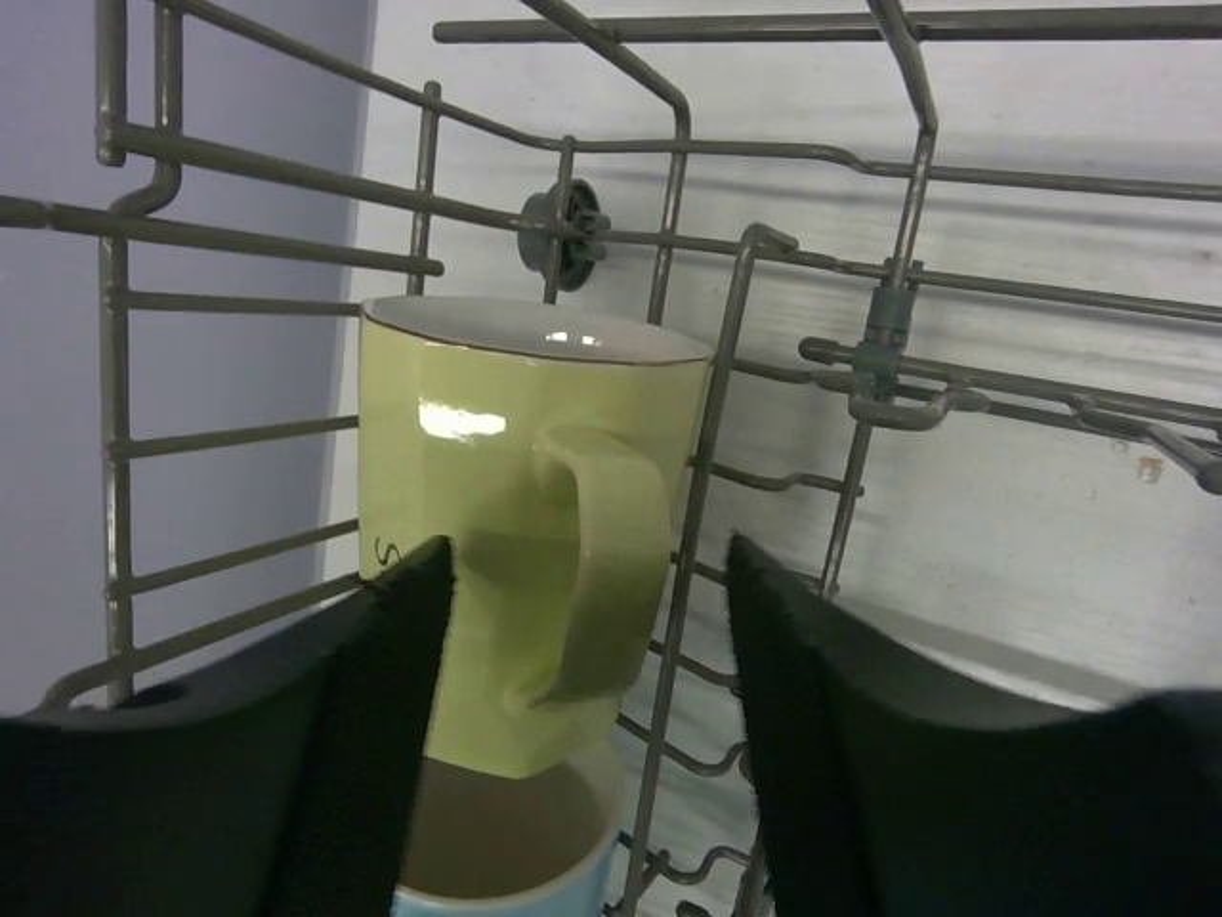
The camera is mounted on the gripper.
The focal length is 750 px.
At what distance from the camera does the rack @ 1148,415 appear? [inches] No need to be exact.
Estimated at 7 in.
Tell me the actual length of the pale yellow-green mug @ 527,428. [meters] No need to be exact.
Best guess, 0.12 m.
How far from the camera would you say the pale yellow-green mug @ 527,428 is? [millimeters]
Estimated at 143 mm.
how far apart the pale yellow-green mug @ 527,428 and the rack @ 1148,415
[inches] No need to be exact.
Roughly 6 in.
